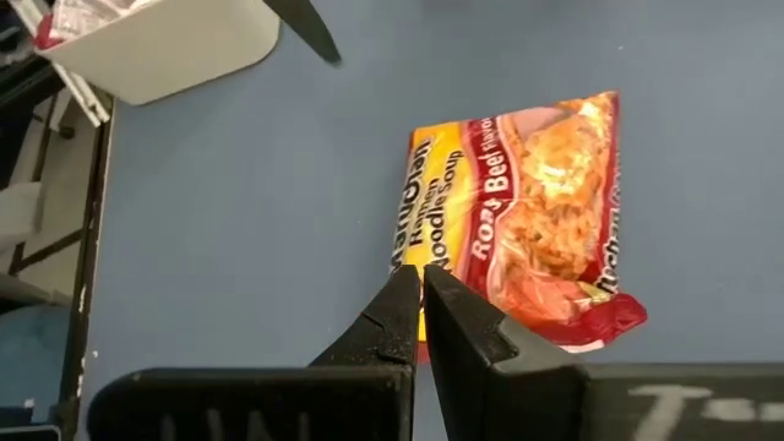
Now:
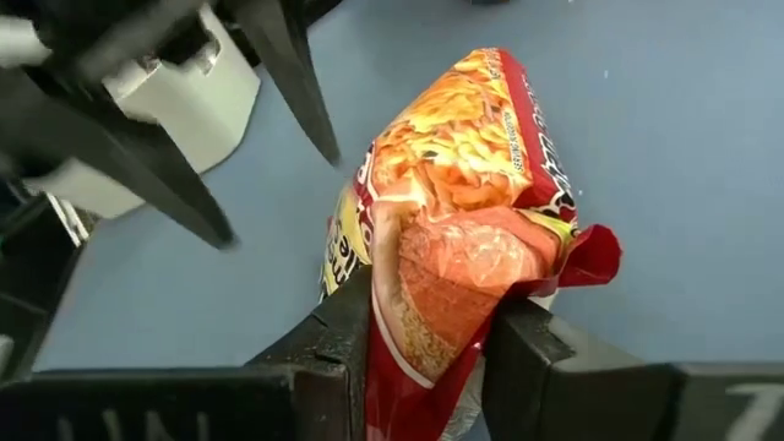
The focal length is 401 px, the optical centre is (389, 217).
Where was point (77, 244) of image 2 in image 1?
[97, 124]
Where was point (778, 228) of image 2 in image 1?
[704, 176]
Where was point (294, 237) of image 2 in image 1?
[352, 143]
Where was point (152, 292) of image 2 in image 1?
[212, 178]
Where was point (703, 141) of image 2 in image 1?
[677, 111]
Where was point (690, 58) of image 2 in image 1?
[683, 40]
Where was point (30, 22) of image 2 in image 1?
out of view
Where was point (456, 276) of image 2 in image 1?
moved
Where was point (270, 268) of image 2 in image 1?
[332, 168]
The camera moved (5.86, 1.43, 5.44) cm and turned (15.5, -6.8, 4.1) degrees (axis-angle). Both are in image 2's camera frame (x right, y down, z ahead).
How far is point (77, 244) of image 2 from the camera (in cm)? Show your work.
Match in image 1: (97, 124)
Lens distortion: small
Without the rotation = (97, 124) rotated by (-15.5, 6.8, -4.1) degrees = (167, 254)
Parallax in x = 167 - 77 = 90 px
Pixels from centre = 167 - 389 = -222 px
Depth = (focal length × move right - pixels from centre × move ahead) / parallax = (401 × 5.86 - (-222) × 5.44) / 90 = (2349.86 - (-1207.68)) / 90 = 3557.54 / 90 = 39.5 cm
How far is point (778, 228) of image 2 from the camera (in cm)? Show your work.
Match in image 1: (704, 176)
Lens distortion: small
Without the rotation = (704, 176) rotated by (-15.5, 6.8, -4.1) degrees = (789, 260)
Parallax in y = 260 - 228 = 32 px
Pixels from centre = 260 - 217 = 43 px
Depth = (focal length × move down - pixels from centre × move ahead) / parallax = (401 × 1.43 - 43 × 5.44) / 32 = (573.43 - 233.92) / 32 = 339.51 / 32 = 10.6 cm
